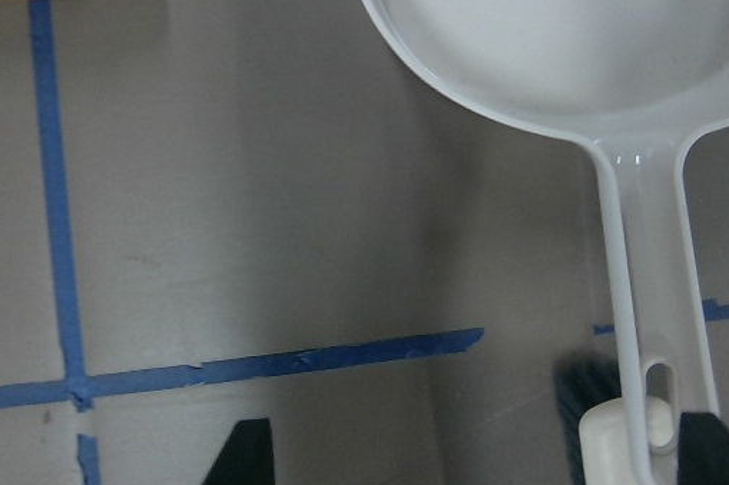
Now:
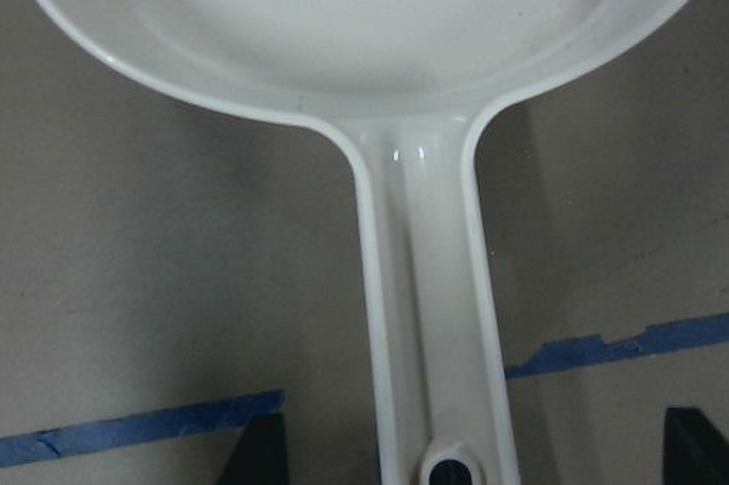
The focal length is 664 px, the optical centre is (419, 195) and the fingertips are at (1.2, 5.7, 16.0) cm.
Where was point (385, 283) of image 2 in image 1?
[623, 249]
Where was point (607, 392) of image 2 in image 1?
[718, 341]
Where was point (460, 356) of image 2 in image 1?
[667, 299]
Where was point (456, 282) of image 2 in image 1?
[666, 250]
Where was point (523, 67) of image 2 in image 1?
[683, 101]
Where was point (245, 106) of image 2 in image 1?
[518, 120]
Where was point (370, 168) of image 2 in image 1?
[612, 171]
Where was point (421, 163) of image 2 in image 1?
[642, 170]
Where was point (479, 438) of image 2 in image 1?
[674, 353]
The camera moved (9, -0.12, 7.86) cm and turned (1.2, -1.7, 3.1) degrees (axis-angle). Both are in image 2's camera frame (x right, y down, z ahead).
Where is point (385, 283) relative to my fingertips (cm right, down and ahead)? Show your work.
In image 1: (623, 249)
Lens distortion: small
Without the rotation = (623, 249) rotated by (-1.2, 1.7, -3.1) degrees = (648, 252)
Shift in x = 648 - 385 = 263 px
Pixels from centre = 648 - 419 = 229 px
Depth = (focal length * move right - pixels from centre * move ahead) / shift = (664 * 9 - 229 * 7.86) / 263 = (5976 - 1799.94) / 263 = 4176.06 / 263 = 15.9 cm
Right of the camera = (x - centre x) * depth / focal length = (385 - 419) * 15.9 / 664 = -0.8 cm
Down from the camera = (y - centre y) * depth / focal length = (283 - 195) * 15.9 / 664 = 2.1 cm
Offset = (right, down, depth) - fingertips = (-0.8, 2.1, 15.9) - (1.2, 5.7, 16.0) = (-2.0, -3.6, -0.1) cm
Between the fingers? no
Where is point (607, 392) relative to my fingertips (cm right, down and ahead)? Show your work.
In image 1: (718, 341)
Lens distortion: small
Without the rotation = (718, 341) rotated by (-1.2, 1.7, -3.1) degrees = (752, 341)
Shift in x = 752 - 607 = 145 px
Pixels from centre = 752 - 419 = 333 px
Depth = (focal length * move right - pixels from centre * move ahead) / shift = (664 * 9 - 333 * 7.86) / 145 = (5976 - 2617.38) / 145 = 3358.62 / 145 = 23.2 cm
Right of the camera = (x - centre x) * depth / focal length = (607 - 419) * 23.2 / 664 = 6.6 cm
Down from the camera = (y - centre y) * depth / focal length = (392 - 195) * 23.2 / 664 = 6.9 cm
Offset = (right, down, depth) - fingertips = (6.6, 6.9, 23.2) - (1.2, 5.7, 16.0) = (5.4, 1.2, 7.2) cm
Between the fingers? no
